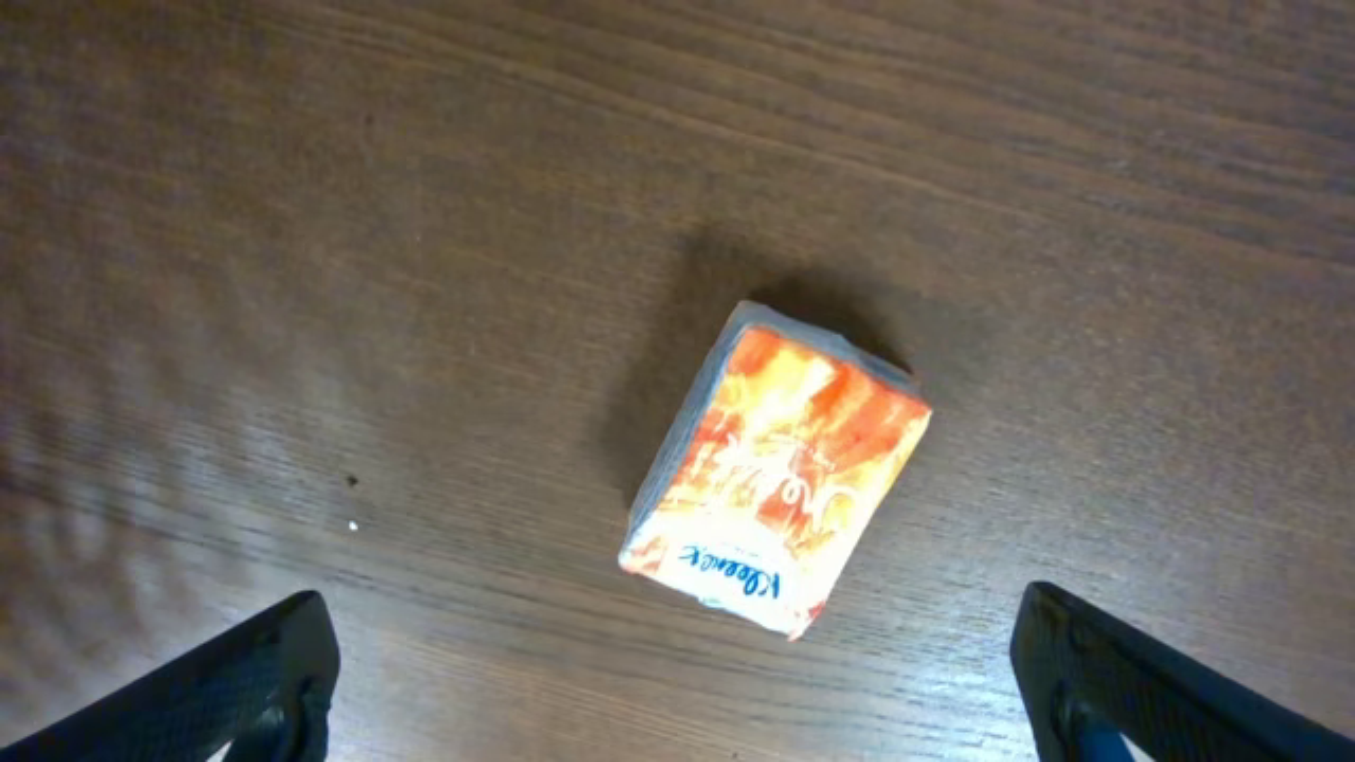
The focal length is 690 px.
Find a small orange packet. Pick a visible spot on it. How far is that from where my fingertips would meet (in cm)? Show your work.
Where the fingertips would meet: pixel (672, 626), depth ~ 9.5 cm
Small orange packet: pixel (778, 470), depth ~ 16.9 cm
Ahead = object depth - fingertip depth = 16.9 - 9.5 = 7.4 cm
Right of the fingertips ~ 2.5 cm
Down from the fingertips ~ -1.2 cm
Total distance = sqrt(ahead**2 + right**2 + down**2) = sqrt(7.4**2 + 2.5**2 + (-1.2)**2) = 7.9 cm
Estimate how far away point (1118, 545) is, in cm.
19.1
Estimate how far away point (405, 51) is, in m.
0.174
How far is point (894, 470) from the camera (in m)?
0.166
